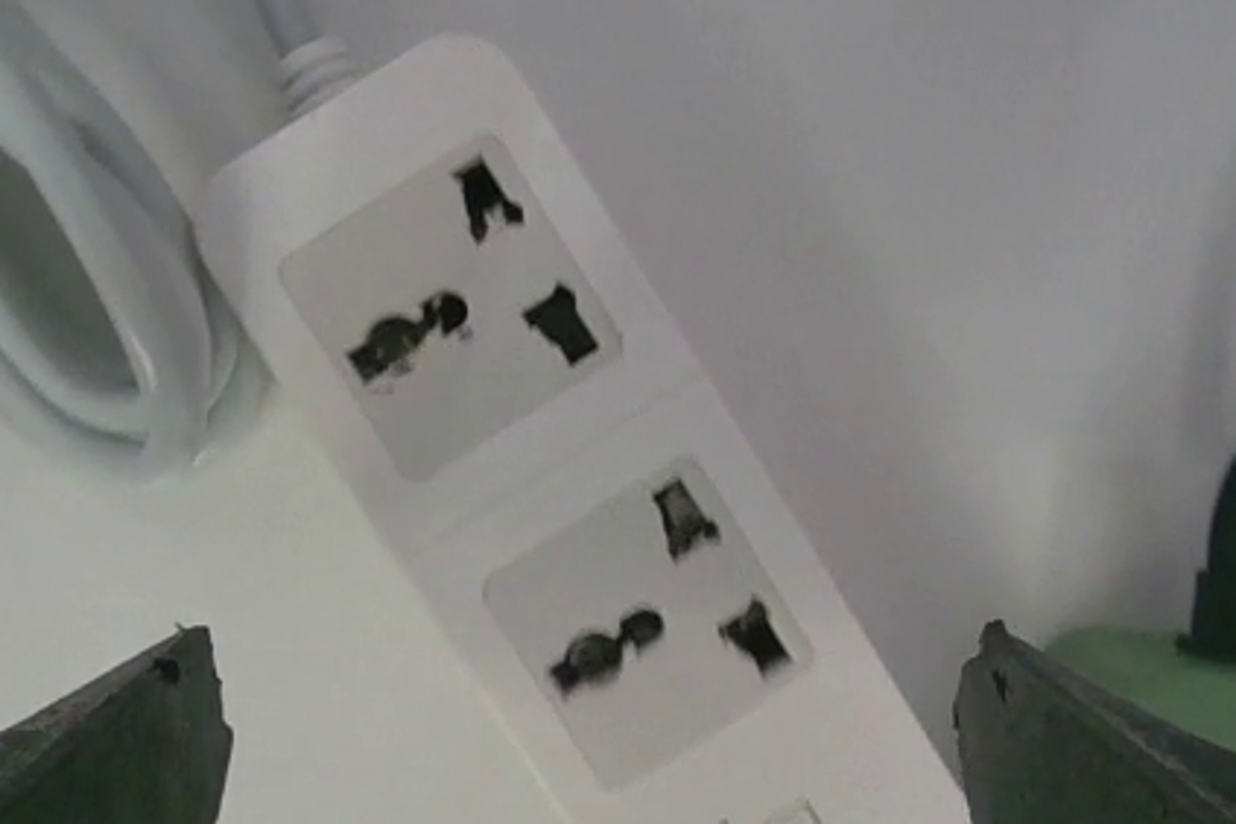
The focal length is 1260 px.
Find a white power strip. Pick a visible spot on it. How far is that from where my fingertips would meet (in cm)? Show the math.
Where the fingertips would meet: at (593, 655), depth ≈ 14.9 cm
White power strip: at (410, 241), depth ≈ 16.9 cm
Forward = object depth − fingertip depth = 16.9 − 14.9 = 2.0 cm
Right of the fingertips ≈ -2.5 cm
Down from the fingertips ≈ -5.3 cm
Total distance = √(forward² + right² + down²) = √(2.0² + (-2.5)² + (-5.3)²) = 6.2 cm
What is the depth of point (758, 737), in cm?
17.3
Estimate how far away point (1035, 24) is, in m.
0.20
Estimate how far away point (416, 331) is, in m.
0.17
